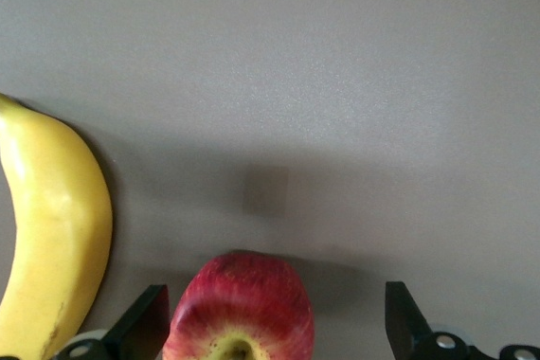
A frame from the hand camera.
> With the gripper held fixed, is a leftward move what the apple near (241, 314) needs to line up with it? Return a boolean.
false
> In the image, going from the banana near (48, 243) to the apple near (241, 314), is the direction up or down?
down
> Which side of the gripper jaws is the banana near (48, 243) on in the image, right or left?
left
